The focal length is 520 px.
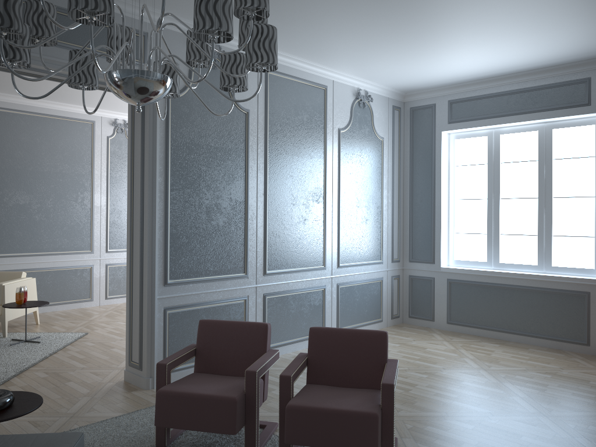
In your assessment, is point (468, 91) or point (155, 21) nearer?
point (155, 21)

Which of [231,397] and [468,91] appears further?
[468,91]

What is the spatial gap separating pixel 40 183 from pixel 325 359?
5.27 meters

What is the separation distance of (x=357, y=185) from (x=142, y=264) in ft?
8.48

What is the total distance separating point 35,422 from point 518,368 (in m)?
3.66

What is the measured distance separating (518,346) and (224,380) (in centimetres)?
344

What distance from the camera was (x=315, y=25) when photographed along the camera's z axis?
13.1 feet

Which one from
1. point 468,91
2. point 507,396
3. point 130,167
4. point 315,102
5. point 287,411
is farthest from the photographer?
point 468,91

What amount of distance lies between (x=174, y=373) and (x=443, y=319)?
3.23m

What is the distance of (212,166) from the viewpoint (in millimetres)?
4156

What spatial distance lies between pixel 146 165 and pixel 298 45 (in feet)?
5.60

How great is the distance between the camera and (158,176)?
3.80 meters

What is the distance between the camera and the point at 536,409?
3.42 metres

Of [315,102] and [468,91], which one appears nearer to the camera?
[315,102]

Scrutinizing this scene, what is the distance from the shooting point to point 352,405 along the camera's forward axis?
2.47 m

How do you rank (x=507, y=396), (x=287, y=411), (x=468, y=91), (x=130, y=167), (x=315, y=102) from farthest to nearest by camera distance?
(x=468, y=91) > (x=315, y=102) > (x=130, y=167) > (x=507, y=396) > (x=287, y=411)

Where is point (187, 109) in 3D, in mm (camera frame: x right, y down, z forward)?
(-851, -809, 3983)

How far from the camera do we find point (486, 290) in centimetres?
550

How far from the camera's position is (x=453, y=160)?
5954 mm

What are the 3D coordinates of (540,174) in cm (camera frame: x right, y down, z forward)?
(249, -41, 529)

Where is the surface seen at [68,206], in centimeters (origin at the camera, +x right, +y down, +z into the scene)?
(-308, -10, 693)

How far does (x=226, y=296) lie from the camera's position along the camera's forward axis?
4258 mm

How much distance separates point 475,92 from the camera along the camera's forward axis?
18.4ft
